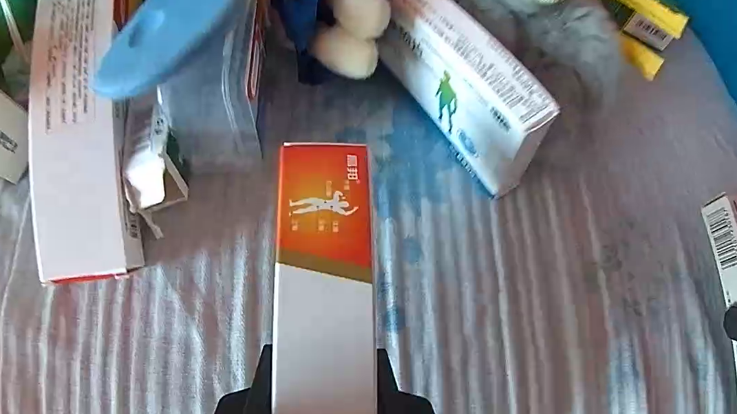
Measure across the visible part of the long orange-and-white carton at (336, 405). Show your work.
True size ≈ 2.5 cm
Endpoints: (270, 405), (377, 405)
Size in the image = 377 − 270 = 107 px
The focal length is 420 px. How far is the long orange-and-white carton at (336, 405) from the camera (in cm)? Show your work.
Depth = focal length × true size / size in the image = 420 × 2.5 / 107 = 9.8 cm
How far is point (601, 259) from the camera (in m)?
0.174
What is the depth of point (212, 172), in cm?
17.8
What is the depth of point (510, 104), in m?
0.132
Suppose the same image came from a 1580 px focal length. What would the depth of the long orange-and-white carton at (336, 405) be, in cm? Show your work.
Depth = focal length × true size / size in the image = 1580 × 2.5 / 107 = 36.9 cm
